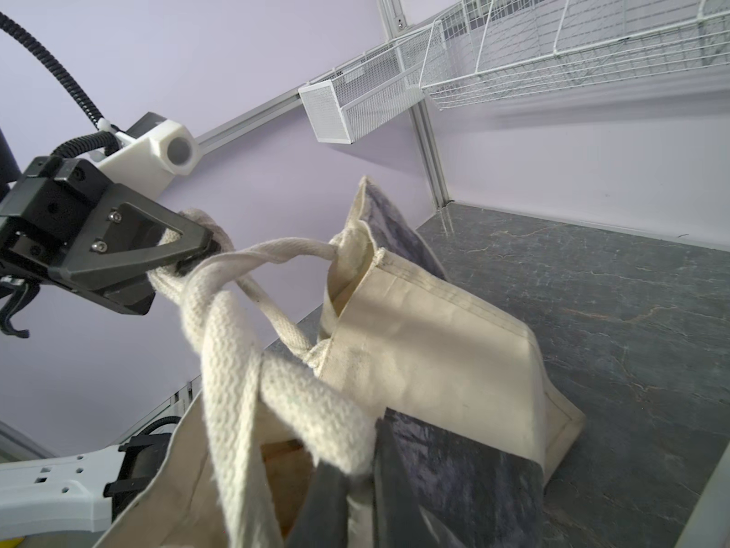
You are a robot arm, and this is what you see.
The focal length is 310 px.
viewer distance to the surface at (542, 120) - 56.7cm
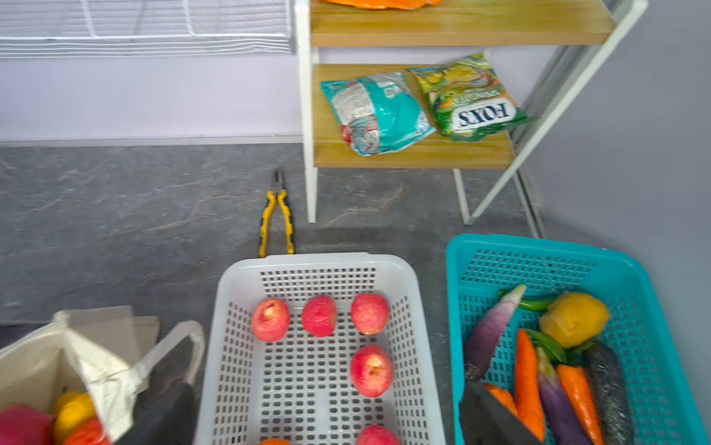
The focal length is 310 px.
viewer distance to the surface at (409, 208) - 60.2cm
